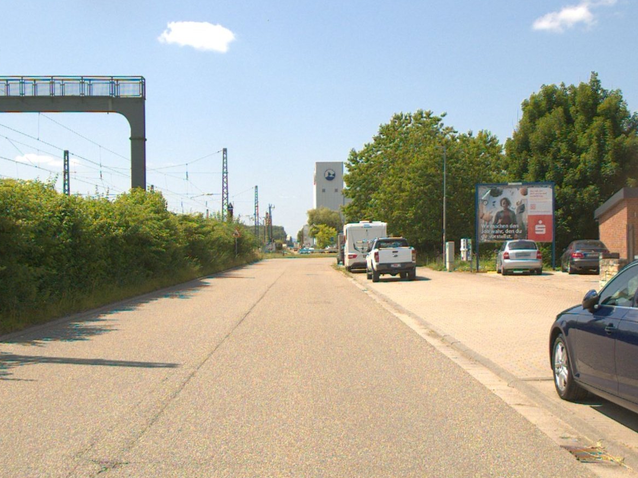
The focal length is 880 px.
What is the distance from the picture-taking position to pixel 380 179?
5954 centimetres

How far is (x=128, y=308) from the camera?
21075mm

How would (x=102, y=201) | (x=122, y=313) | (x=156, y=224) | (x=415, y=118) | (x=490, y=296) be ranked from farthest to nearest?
(x=415, y=118) > (x=156, y=224) > (x=102, y=201) > (x=490, y=296) > (x=122, y=313)

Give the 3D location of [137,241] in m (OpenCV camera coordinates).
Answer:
(-6.00, 0.10, 29.02)

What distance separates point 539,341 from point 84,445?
851 cm

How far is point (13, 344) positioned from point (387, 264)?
2477 cm

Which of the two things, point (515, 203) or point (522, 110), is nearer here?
point (515, 203)

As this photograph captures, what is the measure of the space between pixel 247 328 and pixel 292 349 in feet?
11.6

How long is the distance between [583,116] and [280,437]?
42.4 metres

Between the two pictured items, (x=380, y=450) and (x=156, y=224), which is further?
(x=156, y=224)

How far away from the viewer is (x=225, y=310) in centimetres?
2082

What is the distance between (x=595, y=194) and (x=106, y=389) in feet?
123

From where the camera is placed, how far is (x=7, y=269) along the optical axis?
15251 mm

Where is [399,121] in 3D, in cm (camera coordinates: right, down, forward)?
(574, -802, 6325)

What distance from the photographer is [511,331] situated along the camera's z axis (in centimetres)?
1500

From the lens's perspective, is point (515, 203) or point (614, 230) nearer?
point (614, 230)

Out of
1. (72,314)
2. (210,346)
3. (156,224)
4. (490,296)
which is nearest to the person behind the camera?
(210,346)

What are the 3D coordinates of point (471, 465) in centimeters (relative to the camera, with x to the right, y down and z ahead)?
(108, 154, 626)

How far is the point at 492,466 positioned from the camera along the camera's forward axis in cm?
614

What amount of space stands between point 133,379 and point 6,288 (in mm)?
6627

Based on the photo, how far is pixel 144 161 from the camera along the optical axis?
4429 cm

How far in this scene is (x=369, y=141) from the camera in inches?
2384

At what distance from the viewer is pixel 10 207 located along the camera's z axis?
1533cm
